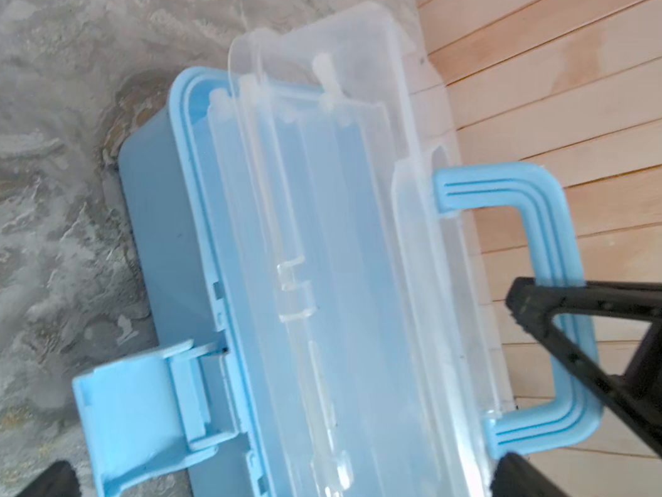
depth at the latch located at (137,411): 15.7 cm
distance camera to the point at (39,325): 18.1 cm
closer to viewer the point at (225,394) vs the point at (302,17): the point at (225,394)
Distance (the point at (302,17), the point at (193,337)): 31.6 cm
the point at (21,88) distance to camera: 18.7 cm
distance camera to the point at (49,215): 19.0 cm
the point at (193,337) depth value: 18.3 cm
